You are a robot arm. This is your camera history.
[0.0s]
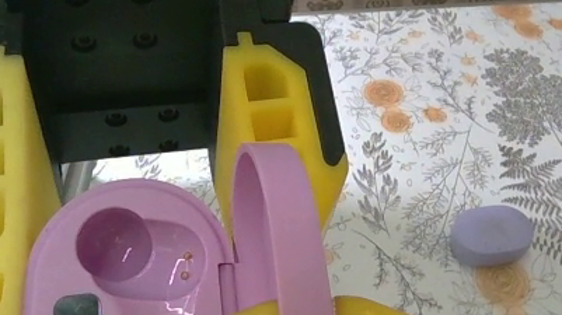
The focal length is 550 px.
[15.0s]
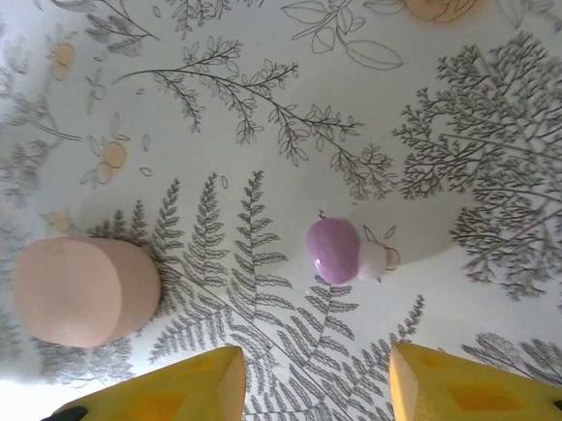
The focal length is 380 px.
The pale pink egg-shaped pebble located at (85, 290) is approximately 40mm in width.
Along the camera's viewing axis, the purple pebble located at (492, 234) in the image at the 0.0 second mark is 396mm out.
